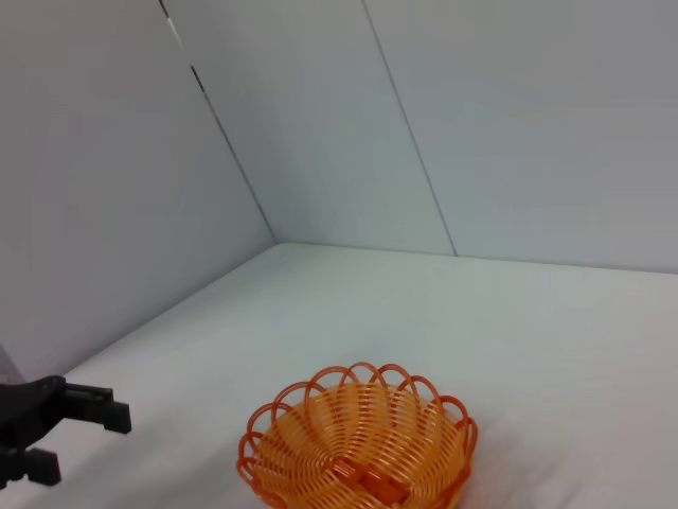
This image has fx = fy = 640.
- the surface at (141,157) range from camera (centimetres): 88.3
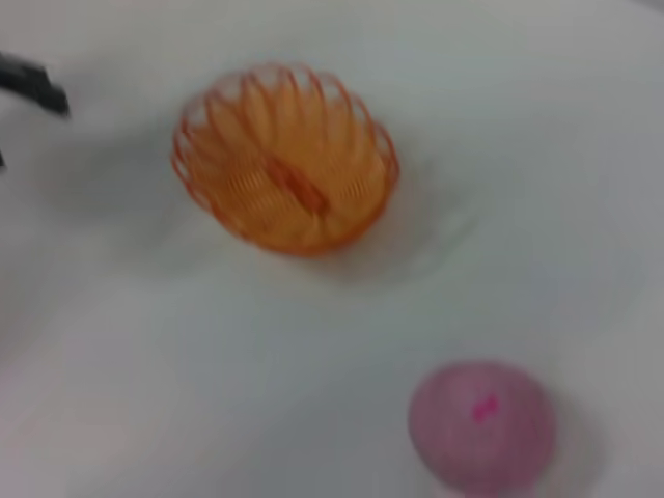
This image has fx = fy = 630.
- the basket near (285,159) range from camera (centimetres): 45.0
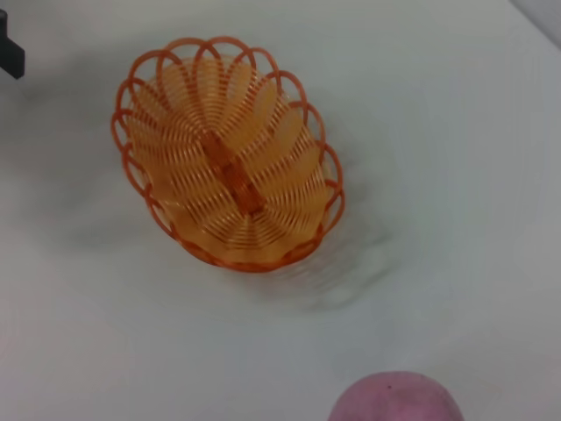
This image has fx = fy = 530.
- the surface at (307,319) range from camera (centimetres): 32.8
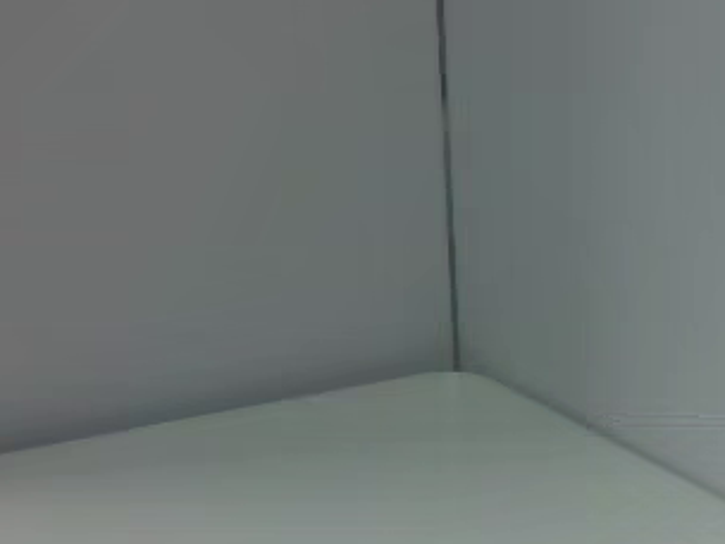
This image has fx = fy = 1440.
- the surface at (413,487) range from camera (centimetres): 64.8
